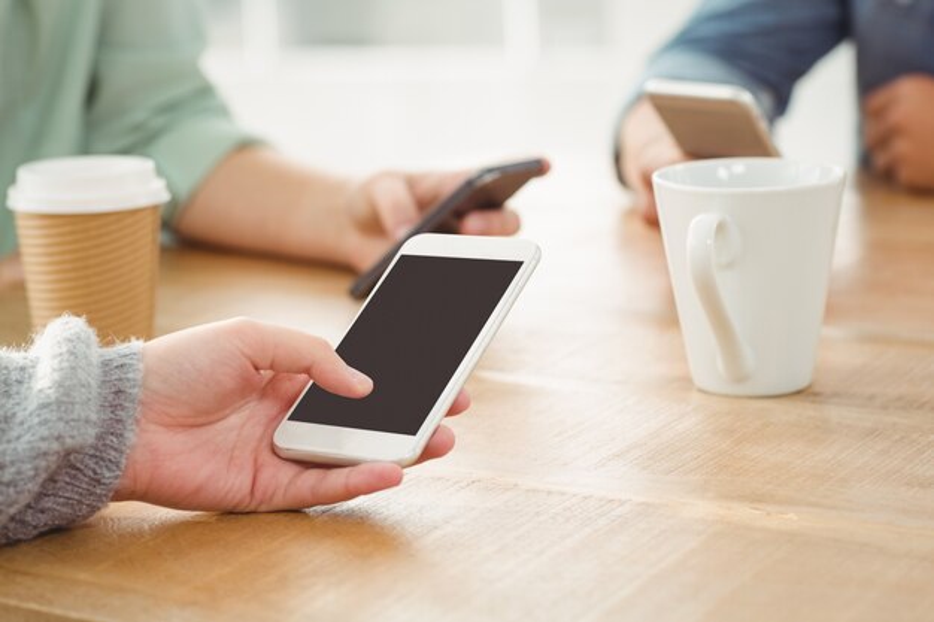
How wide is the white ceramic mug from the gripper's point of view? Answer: Measured across, the white ceramic mug comes to 76 millimeters.
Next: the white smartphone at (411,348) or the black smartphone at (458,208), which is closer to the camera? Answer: Looking at the white smartphone at (411,348) and the black smartphone at (458,208), what sits nearer the lens is the white smartphone.
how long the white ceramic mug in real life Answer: The overall length of the white ceramic mug works out to 113 millimeters.
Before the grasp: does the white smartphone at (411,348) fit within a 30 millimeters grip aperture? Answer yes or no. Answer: no
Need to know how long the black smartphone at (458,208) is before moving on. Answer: The object referred to as the black smartphone at (458,208) is roughly 134 millimeters long.
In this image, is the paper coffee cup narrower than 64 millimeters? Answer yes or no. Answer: no
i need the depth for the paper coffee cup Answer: The camera is separated from the paper coffee cup by 1130 millimeters.
